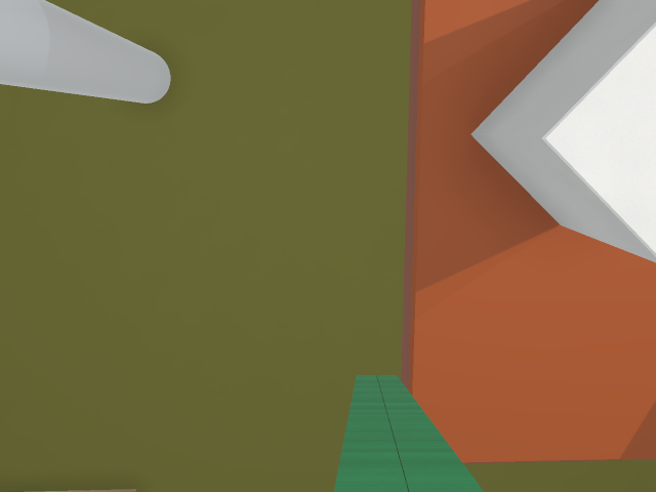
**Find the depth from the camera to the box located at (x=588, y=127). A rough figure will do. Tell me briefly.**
It's about 210 millimetres away.

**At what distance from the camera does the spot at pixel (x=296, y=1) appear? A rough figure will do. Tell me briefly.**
Roughly 992 millimetres from the viewpoint.

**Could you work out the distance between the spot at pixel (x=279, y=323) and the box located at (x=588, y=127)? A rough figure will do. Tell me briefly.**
It comes to 939 millimetres.

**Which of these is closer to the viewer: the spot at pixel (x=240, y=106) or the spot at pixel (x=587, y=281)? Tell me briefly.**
The nearer one is the spot at pixel (x=587, y=281).

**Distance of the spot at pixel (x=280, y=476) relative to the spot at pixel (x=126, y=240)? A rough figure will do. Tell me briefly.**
Around 565 millimetres.

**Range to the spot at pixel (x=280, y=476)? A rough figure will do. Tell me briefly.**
The camera is 1177 millimetres from the spot at pixel (x=280, y=476).

